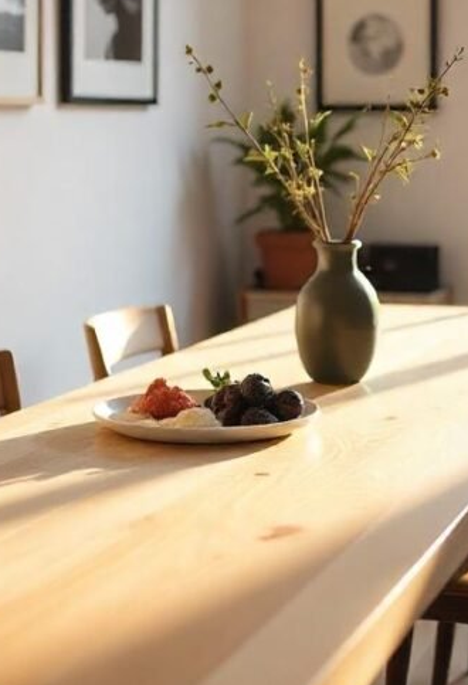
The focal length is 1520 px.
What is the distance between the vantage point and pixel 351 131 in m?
5.10

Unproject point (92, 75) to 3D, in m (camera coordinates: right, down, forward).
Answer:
(-0.38, -0.71, 4.03)

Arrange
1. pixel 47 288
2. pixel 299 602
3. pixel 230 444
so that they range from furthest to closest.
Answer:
1. pixel 47 288
2. pixel 230 444
3. pixel 299 602

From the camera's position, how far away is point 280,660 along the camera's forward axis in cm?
135

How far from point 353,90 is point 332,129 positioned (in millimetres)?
160

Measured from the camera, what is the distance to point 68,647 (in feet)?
4.59

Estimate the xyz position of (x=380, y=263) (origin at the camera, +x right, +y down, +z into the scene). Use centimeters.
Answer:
(47, -26, 487)

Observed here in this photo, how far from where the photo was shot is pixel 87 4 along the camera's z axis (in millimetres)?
3983

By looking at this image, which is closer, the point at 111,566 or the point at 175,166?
the point at 111,566

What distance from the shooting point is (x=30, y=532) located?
5.83 ft

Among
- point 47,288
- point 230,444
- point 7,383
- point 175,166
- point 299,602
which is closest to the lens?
point 299,602

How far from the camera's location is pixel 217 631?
1.43m

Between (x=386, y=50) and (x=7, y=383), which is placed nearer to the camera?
(x=7, y=383)

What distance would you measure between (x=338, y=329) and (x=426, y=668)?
1.09 metres

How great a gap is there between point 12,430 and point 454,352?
1.06 metres

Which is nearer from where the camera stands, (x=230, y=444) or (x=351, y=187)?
(x=230, y=444)

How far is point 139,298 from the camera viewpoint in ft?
14.7

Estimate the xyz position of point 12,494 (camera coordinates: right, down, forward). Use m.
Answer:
(-0.28, 0.19, 1.95)

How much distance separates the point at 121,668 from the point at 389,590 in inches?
12.2

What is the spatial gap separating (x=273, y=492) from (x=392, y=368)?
38.9 inches

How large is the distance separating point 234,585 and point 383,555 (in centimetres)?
18

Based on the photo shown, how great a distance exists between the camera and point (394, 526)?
177cm

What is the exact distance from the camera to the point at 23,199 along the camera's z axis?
3726 millimetres
